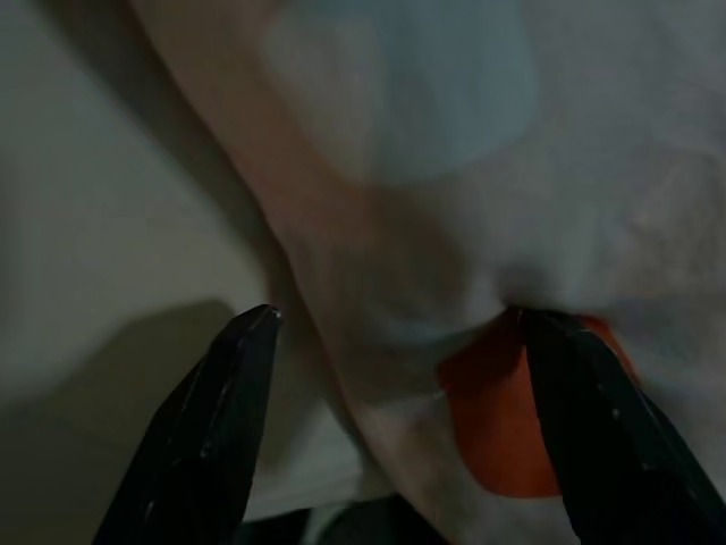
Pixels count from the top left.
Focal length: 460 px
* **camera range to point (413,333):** 4 inches
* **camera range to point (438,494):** 5 inches
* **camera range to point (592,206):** 3 inches
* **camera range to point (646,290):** 4 inches
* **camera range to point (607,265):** 4 inches
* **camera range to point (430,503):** 5 inches
